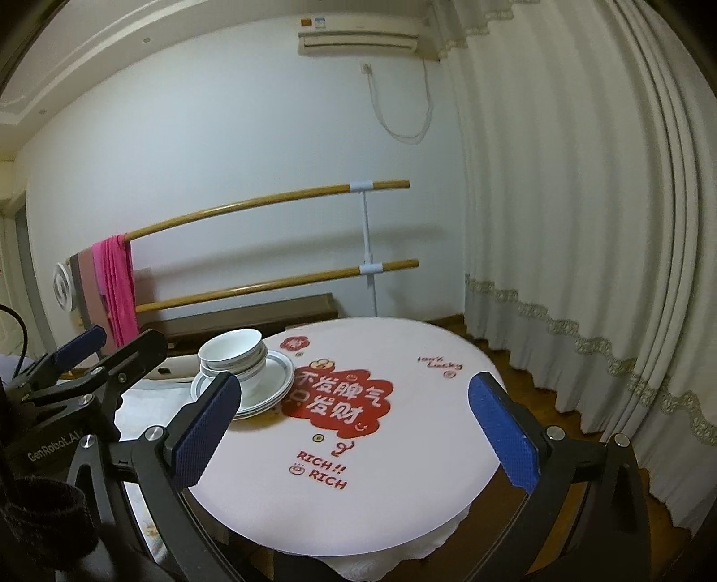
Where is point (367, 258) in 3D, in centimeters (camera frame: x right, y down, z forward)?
(7.6, -20.4, 153.1)

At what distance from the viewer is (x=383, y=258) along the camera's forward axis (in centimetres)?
186.7

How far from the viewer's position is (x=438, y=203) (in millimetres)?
1846

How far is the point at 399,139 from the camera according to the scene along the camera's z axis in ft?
5.458

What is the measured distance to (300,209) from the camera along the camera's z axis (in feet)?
5.401

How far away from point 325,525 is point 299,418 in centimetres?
19.0

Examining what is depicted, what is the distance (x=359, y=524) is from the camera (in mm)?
230

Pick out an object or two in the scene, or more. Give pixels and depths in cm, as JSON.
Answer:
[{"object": "round desk", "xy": [403, 484], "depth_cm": 27.7}]

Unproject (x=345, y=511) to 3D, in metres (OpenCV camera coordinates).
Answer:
(-0.010, 0.251, 0.249)

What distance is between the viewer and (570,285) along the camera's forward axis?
94.8cm

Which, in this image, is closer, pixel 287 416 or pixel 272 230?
pixel 287 416

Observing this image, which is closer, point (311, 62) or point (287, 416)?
point (287, 416)

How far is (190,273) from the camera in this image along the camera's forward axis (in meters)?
1.612

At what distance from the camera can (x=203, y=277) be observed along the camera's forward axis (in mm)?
1637

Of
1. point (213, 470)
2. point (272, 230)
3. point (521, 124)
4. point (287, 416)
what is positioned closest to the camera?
point (213, 470)

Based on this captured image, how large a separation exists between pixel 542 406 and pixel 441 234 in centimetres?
134.6

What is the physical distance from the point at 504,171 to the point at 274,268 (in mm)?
1519

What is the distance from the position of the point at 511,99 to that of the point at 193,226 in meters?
2.033
